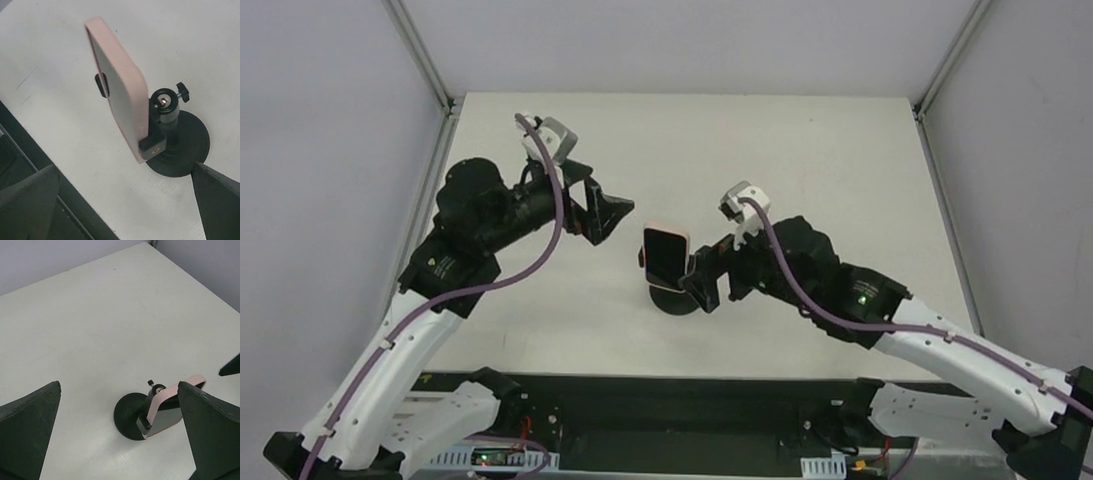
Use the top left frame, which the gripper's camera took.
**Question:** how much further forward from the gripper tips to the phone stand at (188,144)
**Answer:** 141 millimeters

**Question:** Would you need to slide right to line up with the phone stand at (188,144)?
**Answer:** yes

